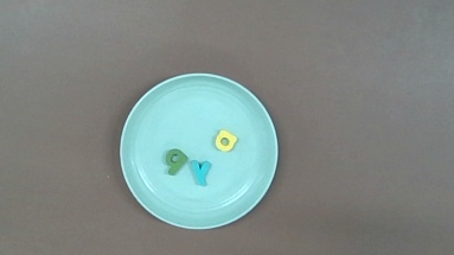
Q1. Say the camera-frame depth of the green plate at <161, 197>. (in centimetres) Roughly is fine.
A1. 60

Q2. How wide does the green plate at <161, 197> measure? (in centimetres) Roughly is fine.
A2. 20

